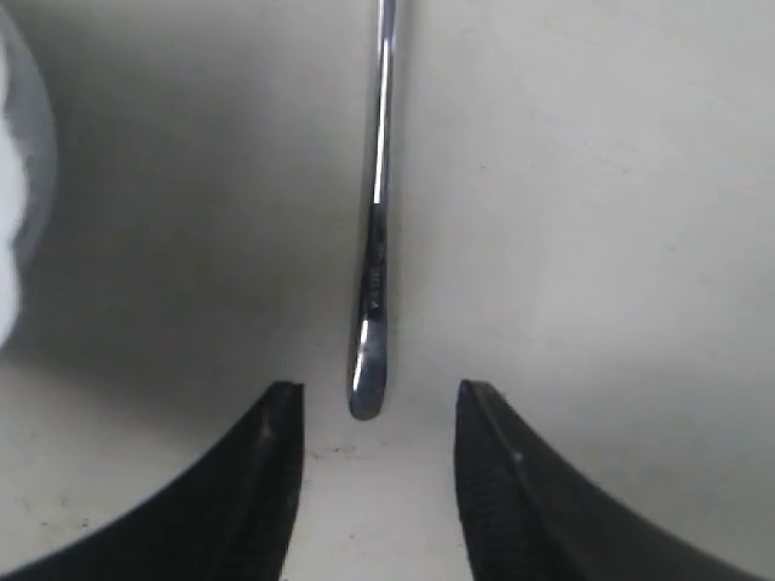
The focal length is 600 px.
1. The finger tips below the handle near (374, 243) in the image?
Yes.
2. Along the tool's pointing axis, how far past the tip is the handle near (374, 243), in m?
0.050 metres.
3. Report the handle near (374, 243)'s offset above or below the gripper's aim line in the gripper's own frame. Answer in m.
0.022 metres up.
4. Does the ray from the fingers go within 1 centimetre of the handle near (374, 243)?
No.
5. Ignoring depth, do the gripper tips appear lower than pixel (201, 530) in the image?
No.
